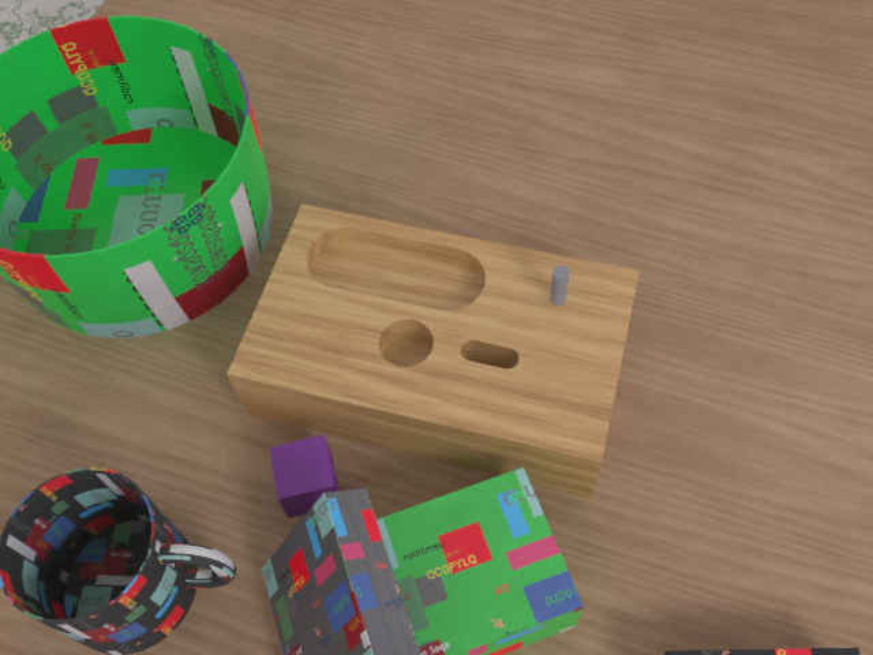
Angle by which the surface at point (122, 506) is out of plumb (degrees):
0
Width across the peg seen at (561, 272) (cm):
1
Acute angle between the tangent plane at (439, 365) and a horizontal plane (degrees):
0
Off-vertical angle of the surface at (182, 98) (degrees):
5
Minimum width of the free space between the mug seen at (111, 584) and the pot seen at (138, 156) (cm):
12
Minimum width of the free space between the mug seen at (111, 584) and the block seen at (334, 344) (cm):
8
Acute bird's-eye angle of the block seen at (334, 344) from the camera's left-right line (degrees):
16
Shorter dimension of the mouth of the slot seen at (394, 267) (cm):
4
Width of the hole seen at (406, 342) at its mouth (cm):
3
